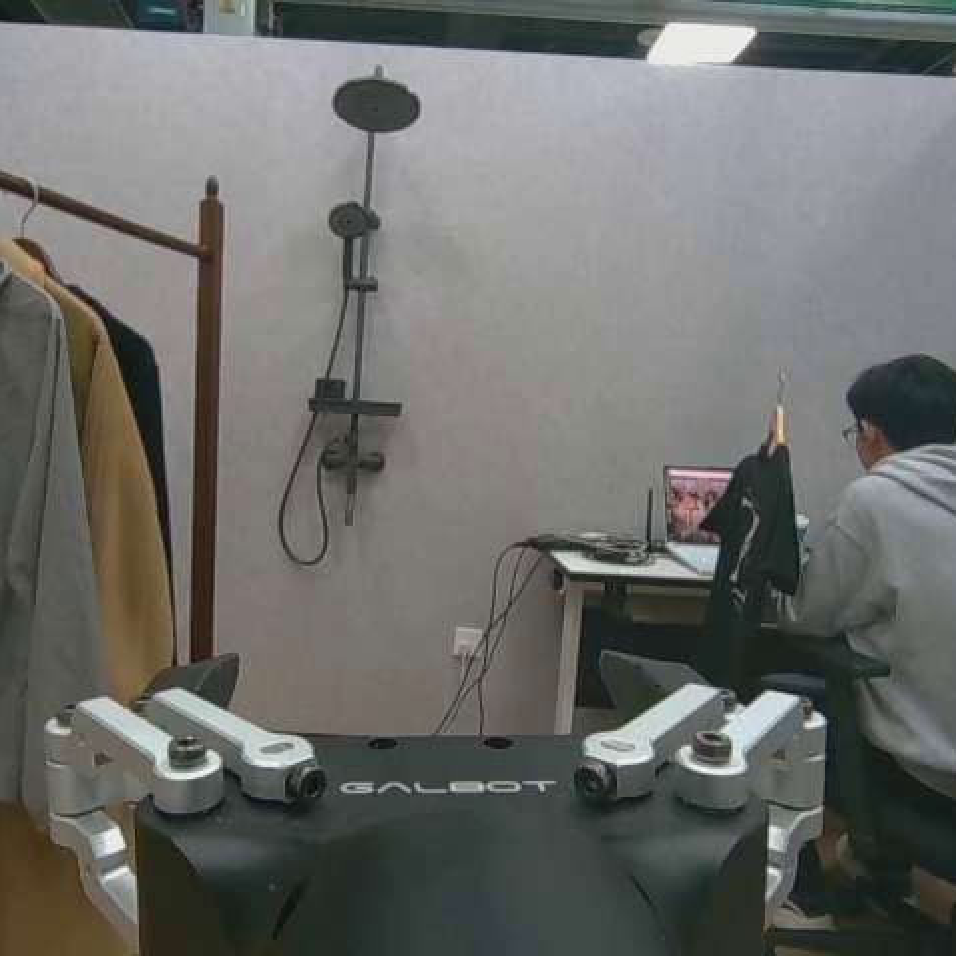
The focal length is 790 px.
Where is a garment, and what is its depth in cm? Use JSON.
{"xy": [911, 562], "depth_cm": 138.1}
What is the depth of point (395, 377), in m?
2.413
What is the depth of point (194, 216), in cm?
235.1
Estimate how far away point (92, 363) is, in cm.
96.6
